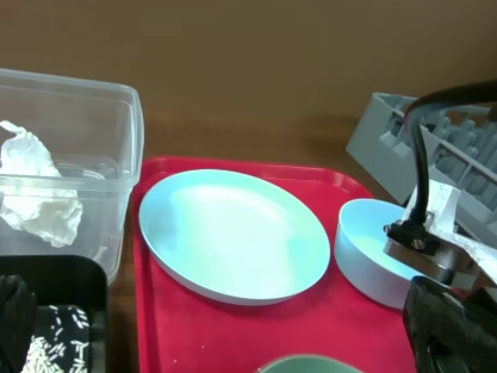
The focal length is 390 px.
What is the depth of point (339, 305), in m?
0.34
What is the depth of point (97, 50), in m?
0.56
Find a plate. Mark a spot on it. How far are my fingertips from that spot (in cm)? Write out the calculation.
Where the fingertips would meet: at (216, 296), depth ≈ 9.5 cm
Plate: at (236, 237), depth ≈ 38.4 cm
Forward = object depth - fingertip depth = 38.4 - 9.5 = 28.9 cm
Right of the fingertips ≈ 1.7 cm
Down from the fingertips ≈ 4.4 cm
Distance = √(forward² + right² + down²) = √(28.9² + 1.7² + 4.4²) = 29.3 cm
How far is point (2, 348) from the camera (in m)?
0.08
